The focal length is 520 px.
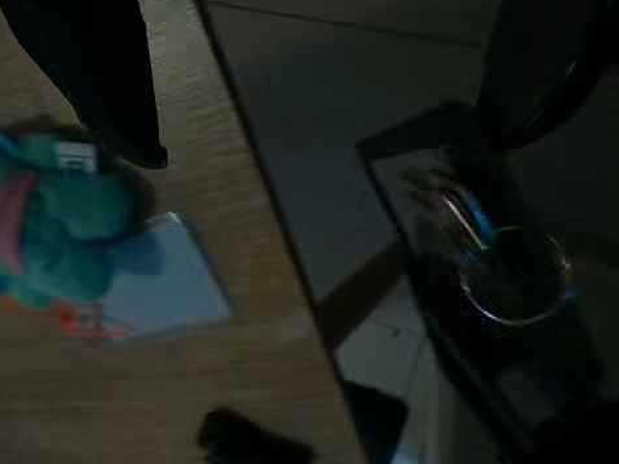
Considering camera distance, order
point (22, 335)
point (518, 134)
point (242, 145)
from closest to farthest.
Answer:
point (518, 134) < point (242, 145) < point (22, 335)

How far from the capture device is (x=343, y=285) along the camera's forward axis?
0.630 metres

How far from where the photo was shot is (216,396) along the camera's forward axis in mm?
289

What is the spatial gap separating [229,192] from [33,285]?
0.101 m

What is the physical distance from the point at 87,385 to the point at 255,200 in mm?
182

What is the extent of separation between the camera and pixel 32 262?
0.223 metres

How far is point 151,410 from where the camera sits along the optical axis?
309mm

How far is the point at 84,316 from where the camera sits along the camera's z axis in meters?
0.281

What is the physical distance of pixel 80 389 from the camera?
32.1 cm

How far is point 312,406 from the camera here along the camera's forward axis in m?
0.273

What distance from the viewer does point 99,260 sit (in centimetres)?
23.3

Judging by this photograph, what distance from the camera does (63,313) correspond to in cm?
28.0

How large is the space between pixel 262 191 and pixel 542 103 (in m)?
0.149

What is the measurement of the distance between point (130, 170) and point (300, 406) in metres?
0.148

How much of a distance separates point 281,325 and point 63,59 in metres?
0.199

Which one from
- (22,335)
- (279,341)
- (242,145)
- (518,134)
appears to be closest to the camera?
(518,134)

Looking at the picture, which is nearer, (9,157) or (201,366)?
(9,157)

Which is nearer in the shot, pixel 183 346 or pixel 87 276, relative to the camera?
pixel 87 276

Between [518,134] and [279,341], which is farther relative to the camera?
[279,341]

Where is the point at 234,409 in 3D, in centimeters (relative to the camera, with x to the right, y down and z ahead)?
(-4.2, 9.8, 28.9)

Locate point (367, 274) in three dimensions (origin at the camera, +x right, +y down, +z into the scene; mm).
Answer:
(71, 52, 662)

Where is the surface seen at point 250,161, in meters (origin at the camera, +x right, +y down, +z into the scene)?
(-0.025, -0.030, 0.220)

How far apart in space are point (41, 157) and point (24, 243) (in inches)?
1.55
